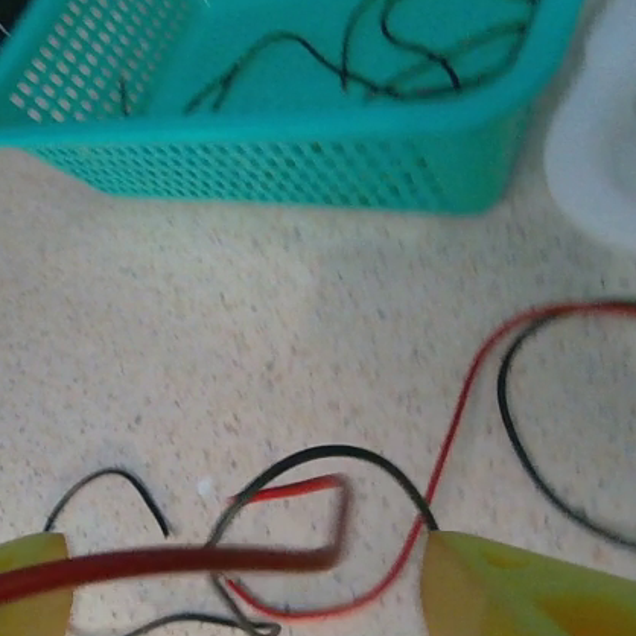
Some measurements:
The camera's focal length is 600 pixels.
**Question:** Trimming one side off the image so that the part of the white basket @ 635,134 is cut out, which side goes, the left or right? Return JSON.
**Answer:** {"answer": "right"}

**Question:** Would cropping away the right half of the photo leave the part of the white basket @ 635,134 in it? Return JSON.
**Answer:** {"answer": "no"}

